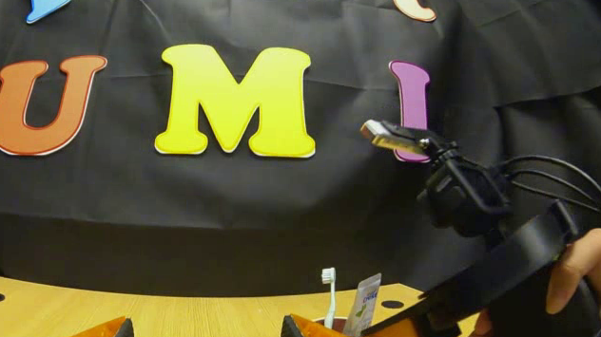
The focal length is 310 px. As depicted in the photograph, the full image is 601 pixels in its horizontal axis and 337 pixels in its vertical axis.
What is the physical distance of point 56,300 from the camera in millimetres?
351

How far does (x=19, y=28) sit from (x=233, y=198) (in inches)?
29.98

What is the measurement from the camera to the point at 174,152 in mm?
559

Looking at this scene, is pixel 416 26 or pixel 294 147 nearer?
pixel 294 147

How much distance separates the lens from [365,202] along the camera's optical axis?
0.683 meters

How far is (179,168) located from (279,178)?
0.202 metres

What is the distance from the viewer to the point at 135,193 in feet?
1.674

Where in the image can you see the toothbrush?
[330, 275]

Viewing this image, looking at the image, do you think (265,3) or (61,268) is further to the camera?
(265,3)

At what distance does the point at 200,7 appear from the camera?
648mm

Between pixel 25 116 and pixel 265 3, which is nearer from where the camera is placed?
pixel 25 116

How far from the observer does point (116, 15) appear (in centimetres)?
57.0

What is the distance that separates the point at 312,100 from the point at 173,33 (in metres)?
0.368

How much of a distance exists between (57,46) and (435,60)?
996mm

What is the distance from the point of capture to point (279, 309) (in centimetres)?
50.1

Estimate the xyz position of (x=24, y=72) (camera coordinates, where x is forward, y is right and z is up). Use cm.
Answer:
(44.6, -59.0, 28.4)

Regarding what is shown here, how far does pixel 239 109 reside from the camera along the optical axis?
623mm

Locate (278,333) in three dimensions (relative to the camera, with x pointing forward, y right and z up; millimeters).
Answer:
(396, -19, -279)
